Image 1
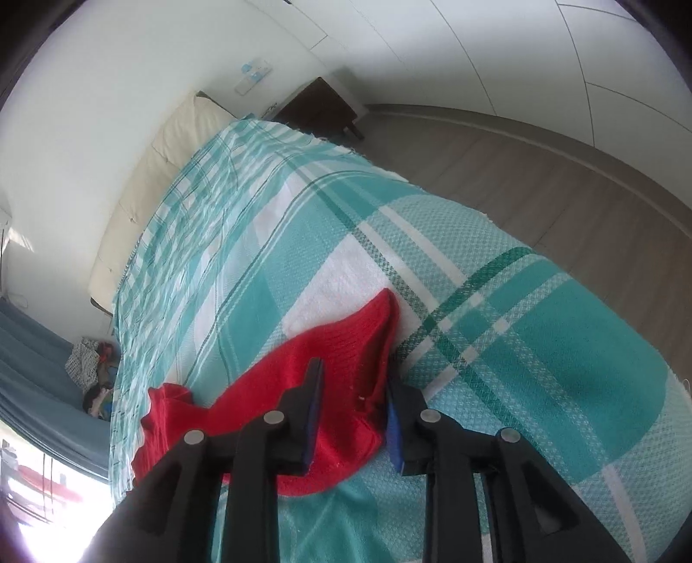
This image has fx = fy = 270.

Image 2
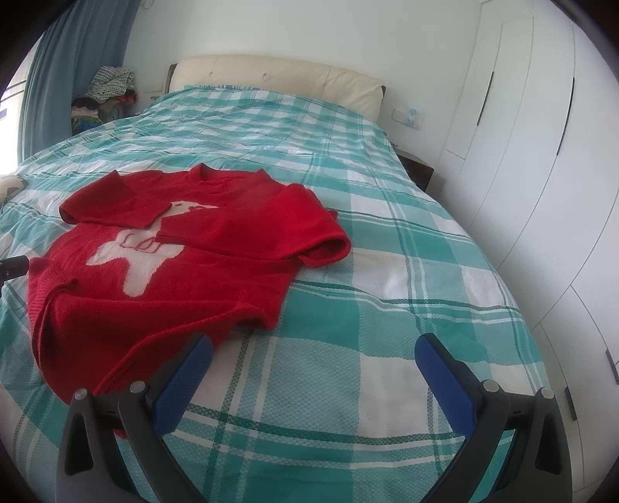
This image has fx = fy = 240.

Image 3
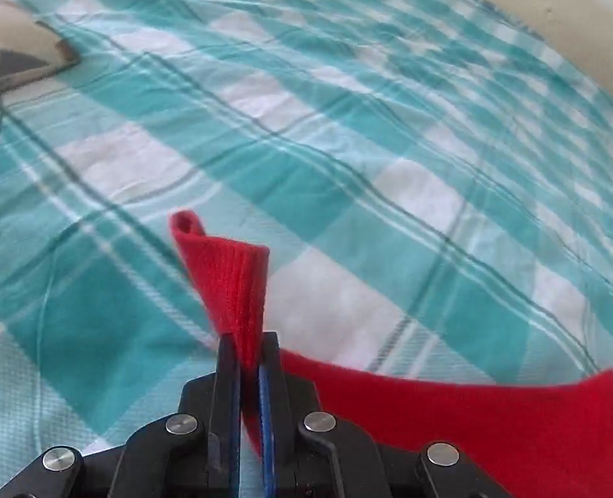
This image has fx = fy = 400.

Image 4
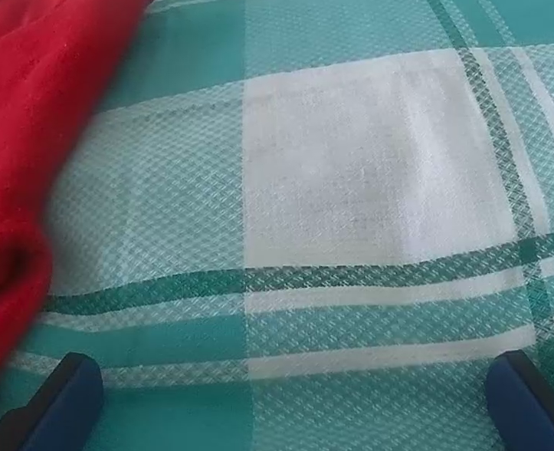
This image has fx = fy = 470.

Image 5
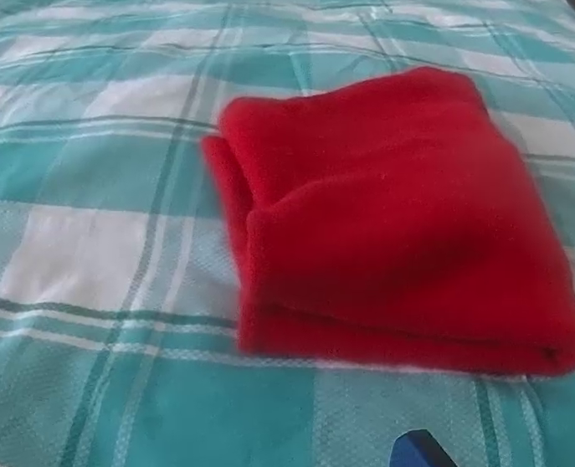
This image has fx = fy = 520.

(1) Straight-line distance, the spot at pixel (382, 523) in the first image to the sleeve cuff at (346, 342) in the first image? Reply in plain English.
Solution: It comes to 9.5 centimeters.
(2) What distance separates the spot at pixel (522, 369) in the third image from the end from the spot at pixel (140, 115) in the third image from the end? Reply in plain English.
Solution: Around 35.6 centimeters, point to point.
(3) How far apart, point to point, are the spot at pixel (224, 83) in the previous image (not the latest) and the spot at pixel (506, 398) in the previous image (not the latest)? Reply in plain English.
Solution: My estimate is 13.2 centimeters.
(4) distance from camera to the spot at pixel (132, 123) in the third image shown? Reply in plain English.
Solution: The camera is 28.4 centimeters from the spot at pixel (132, 123) in the third image shown.
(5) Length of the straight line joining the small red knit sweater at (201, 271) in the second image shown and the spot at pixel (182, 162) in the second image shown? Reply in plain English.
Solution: Around 38.3 centimeters, point to point.
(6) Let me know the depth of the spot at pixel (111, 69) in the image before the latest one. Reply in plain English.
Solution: 17.0 centimeters or so.
